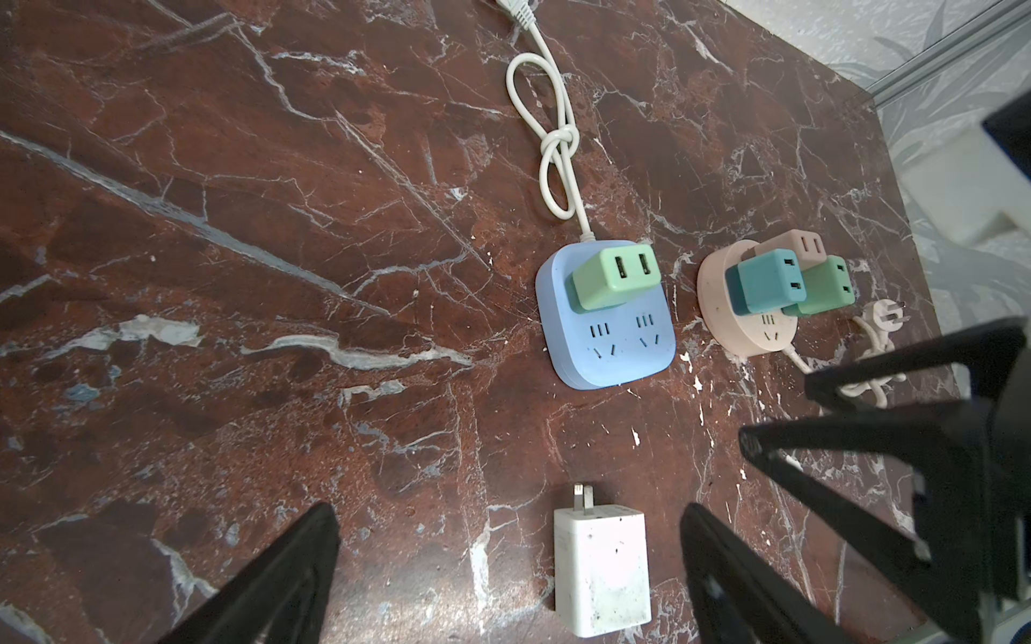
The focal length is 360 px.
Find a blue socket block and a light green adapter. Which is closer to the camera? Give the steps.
Blue socket block: pixel (764, 280), depth ~ 28.8 cm
Light green adapter: pixel (617, 273), depth ~ 20.8 cm
Depths: 20.8 < 28.8
Closer: light green adapter
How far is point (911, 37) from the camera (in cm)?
58.1
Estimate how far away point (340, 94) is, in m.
0.25
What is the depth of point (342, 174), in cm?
23.5
